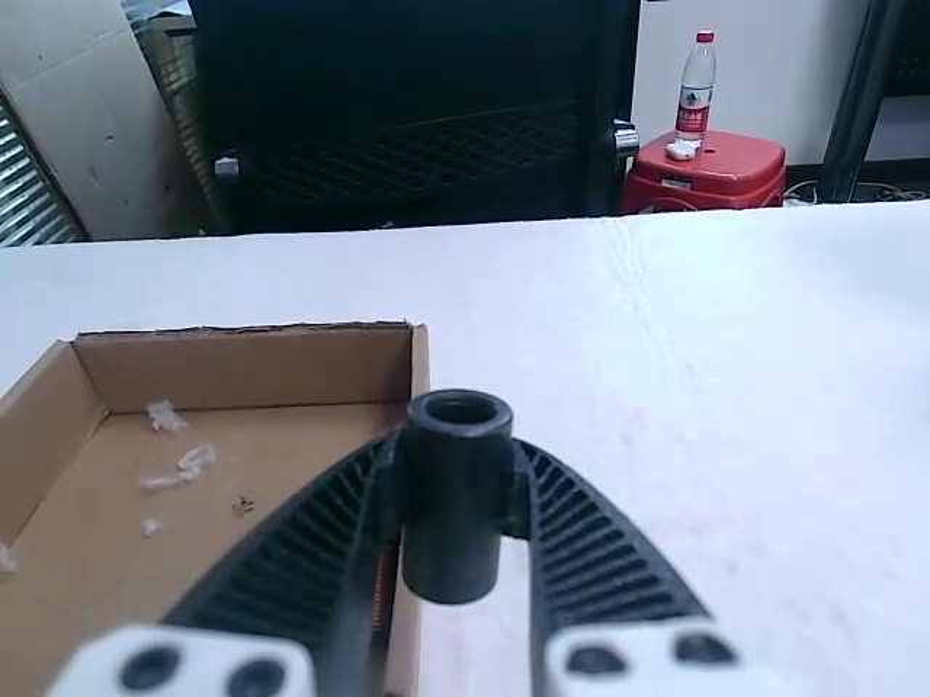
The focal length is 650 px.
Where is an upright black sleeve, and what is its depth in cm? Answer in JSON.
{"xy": [458, 487], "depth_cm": 12.2}
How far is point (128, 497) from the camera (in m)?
0.273
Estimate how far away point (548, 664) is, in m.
0.073
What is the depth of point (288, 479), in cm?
27.8
